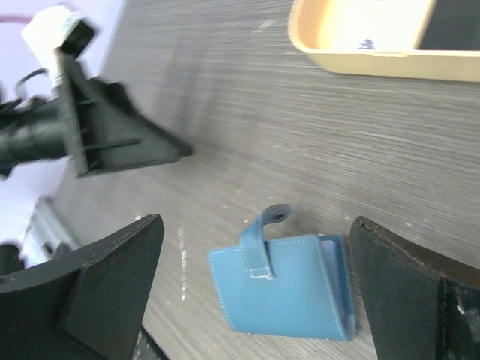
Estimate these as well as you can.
Q: For the tan tray at (479, 65) to come late in a sideways sweep across the picture, which side should the sweep start on, left or right?
(A) left
(B) right
A: A
Q: If the image were rotated by two quarter turns, would the tan tray at (479, 65) sit on the left or right?
(A) right
(B) left
A: B
